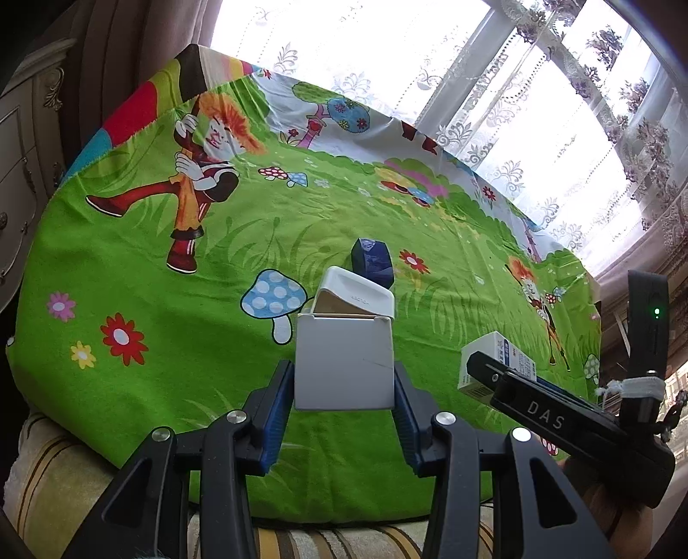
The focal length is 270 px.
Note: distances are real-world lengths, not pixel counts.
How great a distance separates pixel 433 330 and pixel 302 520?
203mm

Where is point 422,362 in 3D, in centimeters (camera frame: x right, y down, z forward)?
(7.3, 5.7, 22.1)

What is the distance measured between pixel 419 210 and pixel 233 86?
1.132 ft

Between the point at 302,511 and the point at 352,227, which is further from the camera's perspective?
the point at 352,227

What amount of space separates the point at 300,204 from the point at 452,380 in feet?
0.785

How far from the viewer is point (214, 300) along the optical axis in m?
0.175

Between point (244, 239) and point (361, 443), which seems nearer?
point (361, 443)

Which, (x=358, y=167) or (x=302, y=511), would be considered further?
(x=358, y=167)

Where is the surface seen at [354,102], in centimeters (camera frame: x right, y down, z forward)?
(3.1, -40.0, 43.9)

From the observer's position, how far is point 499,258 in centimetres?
43.7

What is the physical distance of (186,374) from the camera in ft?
0.463

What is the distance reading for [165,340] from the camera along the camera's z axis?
0.145 m

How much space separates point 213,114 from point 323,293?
26.8 cm

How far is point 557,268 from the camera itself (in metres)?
0.486

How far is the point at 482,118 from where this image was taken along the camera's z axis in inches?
18.65

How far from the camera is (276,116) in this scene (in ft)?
1.194

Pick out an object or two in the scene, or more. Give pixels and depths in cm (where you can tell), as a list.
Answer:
- cream cabinet [26, 163]
- plain white carton [344, 352]: 10.3 cm
- dark blue block [371, 262]: 23.0 cm
- cartoon tablecloth [171, 326]: 15.2 cm
- white plastic cradle [356, 296]: 20.0 cm
- bright window [494, 86]

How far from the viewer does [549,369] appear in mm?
312
